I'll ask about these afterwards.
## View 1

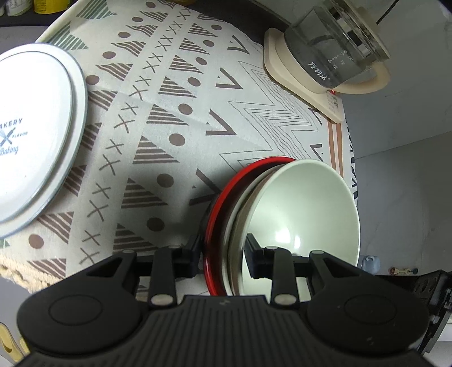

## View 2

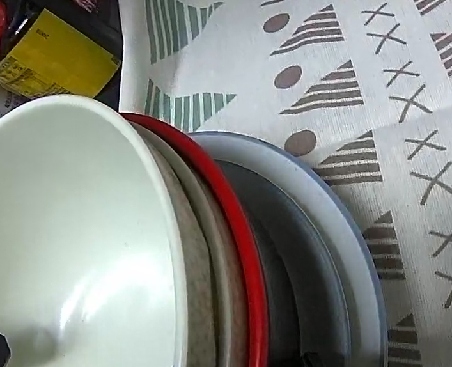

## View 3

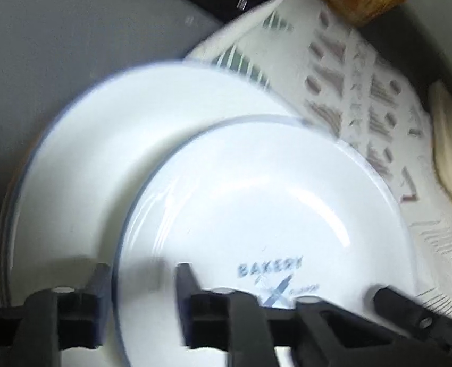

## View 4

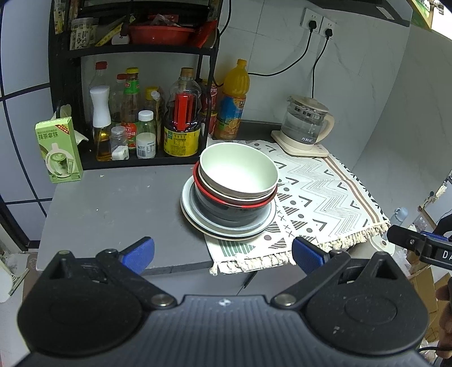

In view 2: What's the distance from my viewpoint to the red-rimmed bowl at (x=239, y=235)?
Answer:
11.8 cm
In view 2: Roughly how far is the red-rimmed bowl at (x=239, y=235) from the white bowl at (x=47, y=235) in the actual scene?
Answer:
9.4 cm
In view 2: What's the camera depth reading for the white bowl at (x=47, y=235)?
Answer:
17.7 cm
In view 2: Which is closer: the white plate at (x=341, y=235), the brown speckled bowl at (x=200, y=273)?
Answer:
the brown speckled bowl
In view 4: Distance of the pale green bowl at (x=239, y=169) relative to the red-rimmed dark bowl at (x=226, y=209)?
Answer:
12.3 cm
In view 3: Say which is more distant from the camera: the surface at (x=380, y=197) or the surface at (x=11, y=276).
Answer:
the surface at (x=380, y=197)
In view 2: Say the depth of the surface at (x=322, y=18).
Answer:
26.5 cm
